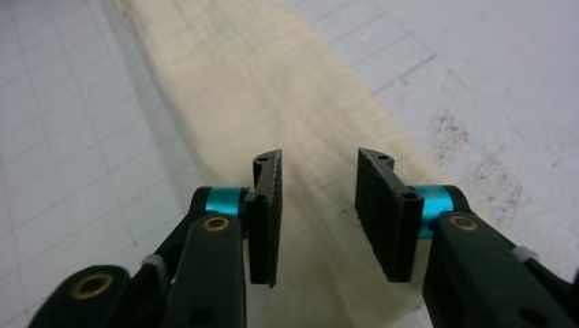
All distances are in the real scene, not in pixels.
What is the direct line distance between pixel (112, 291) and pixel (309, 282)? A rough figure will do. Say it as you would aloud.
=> Seven centimetres.
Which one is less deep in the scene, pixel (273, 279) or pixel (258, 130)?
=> Pixel (273, 279).
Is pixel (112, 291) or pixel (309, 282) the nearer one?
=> Pixel (112, 291).
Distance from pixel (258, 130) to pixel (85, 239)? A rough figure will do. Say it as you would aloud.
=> Nine centimetres.
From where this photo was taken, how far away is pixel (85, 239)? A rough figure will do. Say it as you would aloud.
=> Thirteen centimetres.
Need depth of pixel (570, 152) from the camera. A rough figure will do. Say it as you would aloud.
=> Twelve centimetres.
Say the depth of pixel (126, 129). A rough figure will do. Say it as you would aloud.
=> Fifteen centimetres.
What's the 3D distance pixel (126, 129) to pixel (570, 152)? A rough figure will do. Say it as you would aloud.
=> Twenty centimetres.
